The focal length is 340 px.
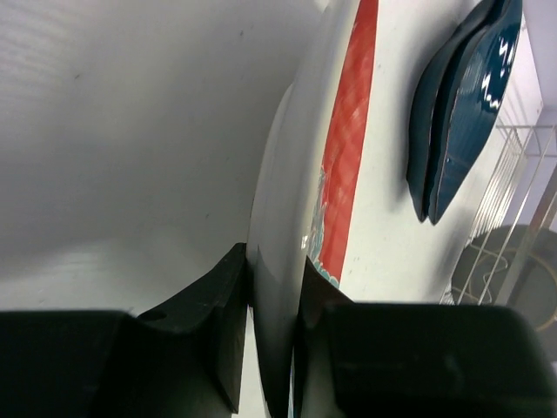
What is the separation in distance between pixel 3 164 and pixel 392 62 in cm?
25.4

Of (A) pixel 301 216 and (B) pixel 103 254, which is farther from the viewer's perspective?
(B) pixel 103 254

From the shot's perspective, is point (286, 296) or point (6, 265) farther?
point (6, 265)

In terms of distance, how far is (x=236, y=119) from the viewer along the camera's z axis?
175mm

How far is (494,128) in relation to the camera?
0.55 meters

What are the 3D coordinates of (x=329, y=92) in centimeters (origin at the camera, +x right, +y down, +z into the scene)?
(1.2, -2.9, 8.2)

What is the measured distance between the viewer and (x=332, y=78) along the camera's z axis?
8.3 cm

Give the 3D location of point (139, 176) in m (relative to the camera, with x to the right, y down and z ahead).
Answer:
(-0.062, -0.016, 0.149)

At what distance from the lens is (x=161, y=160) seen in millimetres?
153

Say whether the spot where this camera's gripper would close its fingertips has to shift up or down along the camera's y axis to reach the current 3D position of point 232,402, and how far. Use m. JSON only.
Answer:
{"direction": "down", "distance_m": 0.035}

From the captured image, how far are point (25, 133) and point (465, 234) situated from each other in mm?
704

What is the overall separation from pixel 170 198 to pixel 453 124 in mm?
257

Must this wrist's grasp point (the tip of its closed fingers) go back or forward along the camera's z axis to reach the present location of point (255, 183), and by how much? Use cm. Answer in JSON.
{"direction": "forward", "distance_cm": 5.0}

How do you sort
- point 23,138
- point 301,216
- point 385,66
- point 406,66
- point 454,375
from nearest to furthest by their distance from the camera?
point 454,375
point 301,216
point 23,138
point 385,66
point 406,66

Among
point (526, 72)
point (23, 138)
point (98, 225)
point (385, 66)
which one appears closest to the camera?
point (23, 138)

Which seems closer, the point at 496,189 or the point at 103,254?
the point at 103,254

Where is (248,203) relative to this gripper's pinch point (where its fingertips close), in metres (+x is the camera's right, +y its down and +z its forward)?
(-0.013, -0.022, 0.053)

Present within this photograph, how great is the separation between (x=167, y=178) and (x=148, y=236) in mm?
29

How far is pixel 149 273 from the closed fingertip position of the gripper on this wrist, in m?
0.06

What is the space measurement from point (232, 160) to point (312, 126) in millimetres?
107

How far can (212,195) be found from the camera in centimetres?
18.1

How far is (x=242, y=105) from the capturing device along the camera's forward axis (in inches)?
6.88

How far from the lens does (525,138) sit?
761 millimetres

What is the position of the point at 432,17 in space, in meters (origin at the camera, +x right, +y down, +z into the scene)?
(0.127, -0.164, 0.282)

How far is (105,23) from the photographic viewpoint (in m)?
0.12

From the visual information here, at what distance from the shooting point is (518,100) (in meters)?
0.61

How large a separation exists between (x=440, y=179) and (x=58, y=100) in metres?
0.30
